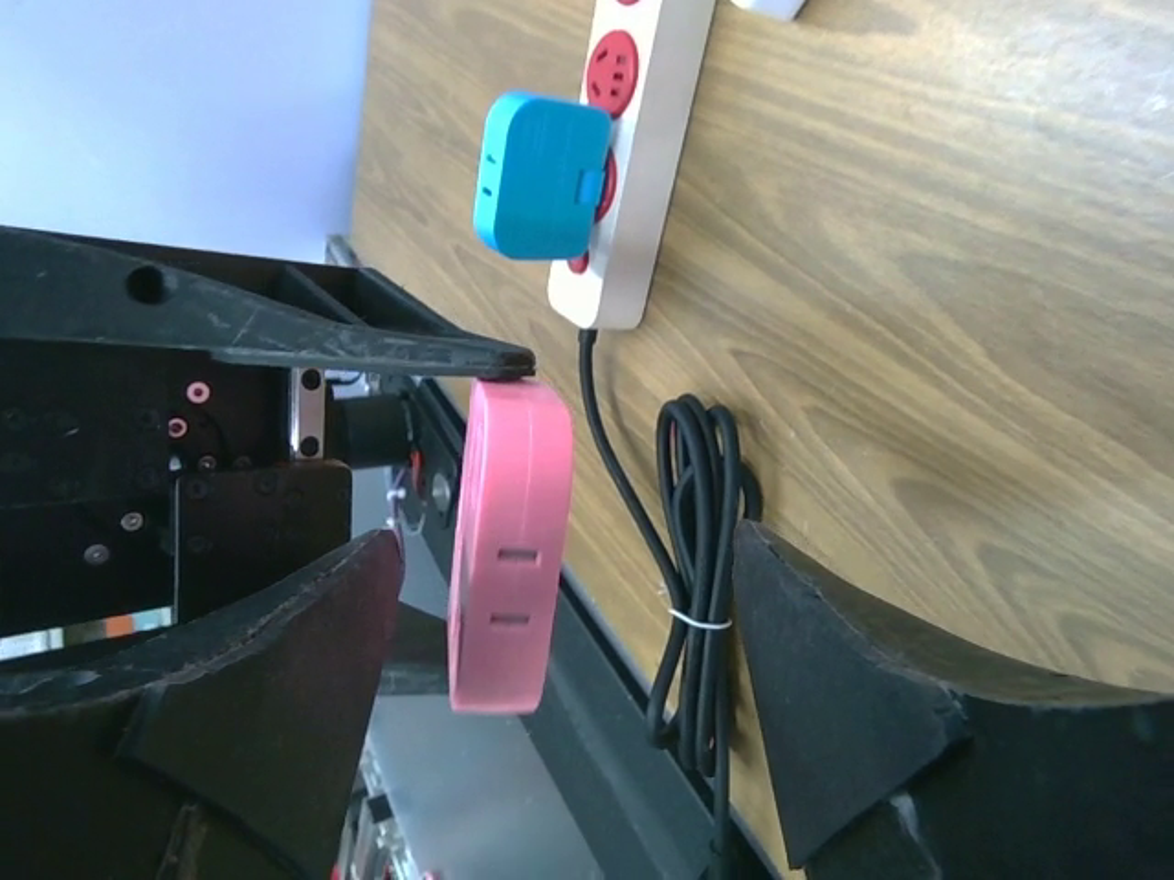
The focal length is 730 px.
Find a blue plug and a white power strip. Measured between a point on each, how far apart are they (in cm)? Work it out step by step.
Blue plug: pixel (543, 147), depth ≈ 29.1 cm
White power strip: pixel (646, 44), depth ≈ 29.2 cm
Gap in the image plane ≈ 6.0 cm
Depth gap = 29.2 - 29.1 = 0.1 cm
Straight-line distance = √(gap in the image plane² + depth gap²) = √(6.0² + 0.1²) = 6.0 cm
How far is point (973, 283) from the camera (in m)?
0.222
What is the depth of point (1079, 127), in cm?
19.4
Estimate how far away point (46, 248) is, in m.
0.144
